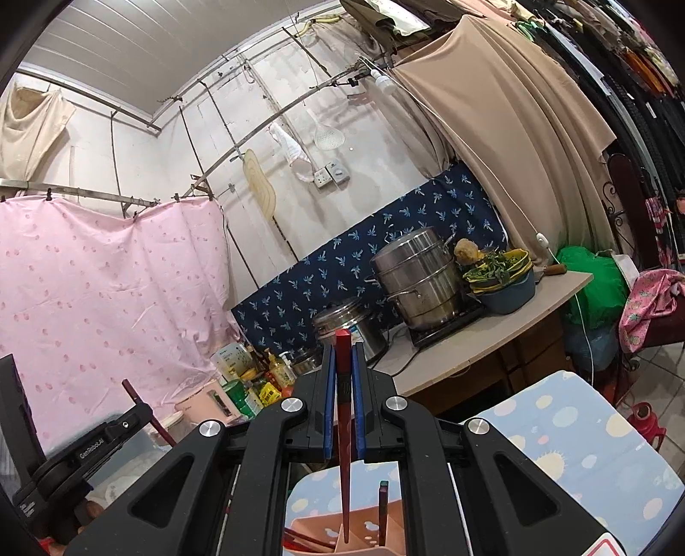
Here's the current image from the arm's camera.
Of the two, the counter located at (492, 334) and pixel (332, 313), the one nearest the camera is the counter located at (492, 334).
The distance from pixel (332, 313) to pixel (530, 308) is 0.709 meters.
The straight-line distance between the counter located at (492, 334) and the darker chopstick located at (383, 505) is 0.648 meters.
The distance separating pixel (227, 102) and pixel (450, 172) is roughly 1.502 meters.
